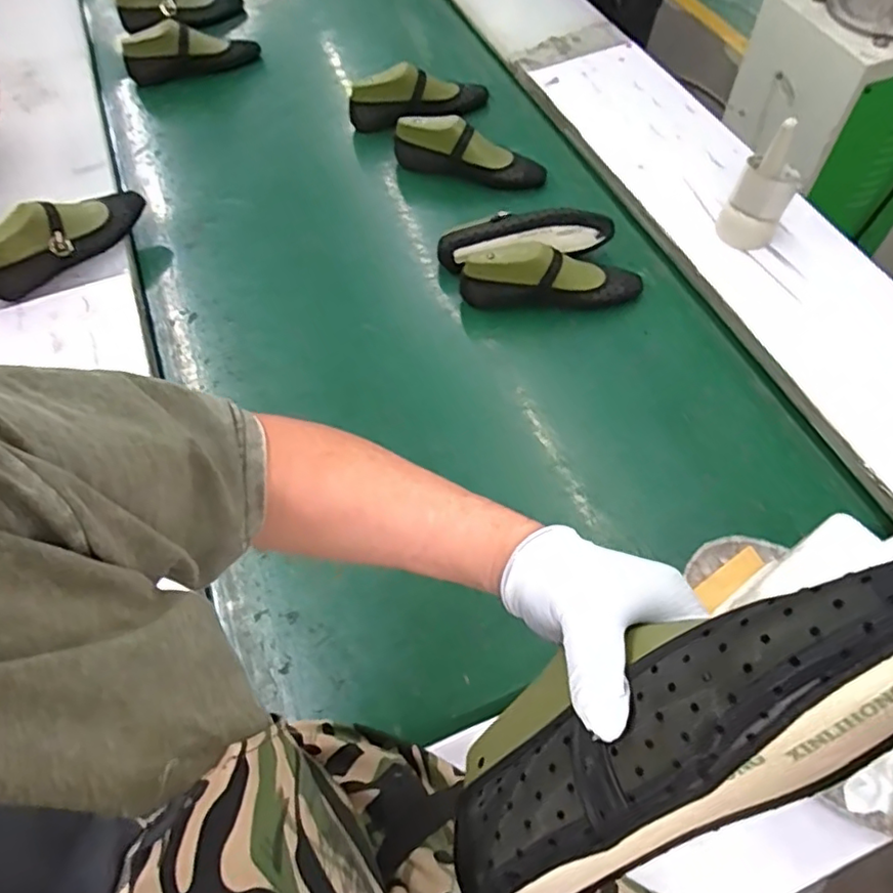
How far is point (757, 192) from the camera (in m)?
0.911
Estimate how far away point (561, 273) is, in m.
0.974
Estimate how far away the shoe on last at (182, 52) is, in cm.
151.4
